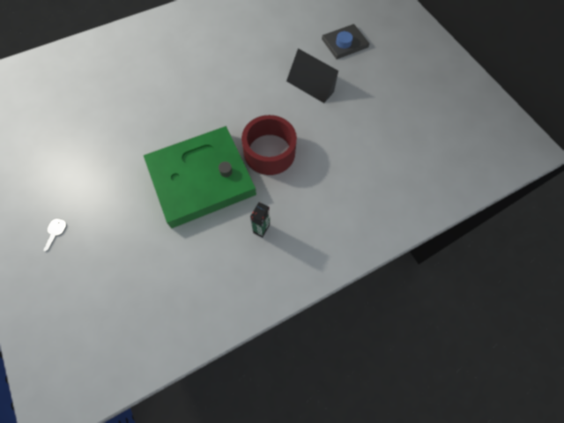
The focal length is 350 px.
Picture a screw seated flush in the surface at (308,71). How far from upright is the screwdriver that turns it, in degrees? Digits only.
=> 58
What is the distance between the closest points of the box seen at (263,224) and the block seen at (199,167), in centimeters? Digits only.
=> 4.6
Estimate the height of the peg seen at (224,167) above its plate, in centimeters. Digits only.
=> 1.6
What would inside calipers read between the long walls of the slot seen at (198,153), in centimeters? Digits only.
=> 2.6
